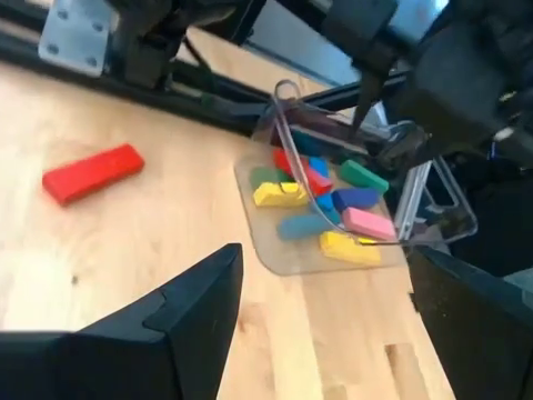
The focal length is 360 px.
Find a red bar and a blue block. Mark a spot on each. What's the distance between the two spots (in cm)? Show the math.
Red bar: pixel (80, 178), depth ≈ 27.9 cm
Blue block: pixel (299, 227), depth ≈ 40.2 cm
Gap across the image ≈ 17.9 cm
Depth gap = 40.2 - 27.9 = 12.3 cm
Straight-line distance = √(gap across the image² + depth gap²) = √(17.9² + 12.3²) = 21.7 cm
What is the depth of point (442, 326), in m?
0.088
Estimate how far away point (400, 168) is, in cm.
53.5
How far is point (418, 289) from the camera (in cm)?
10.1
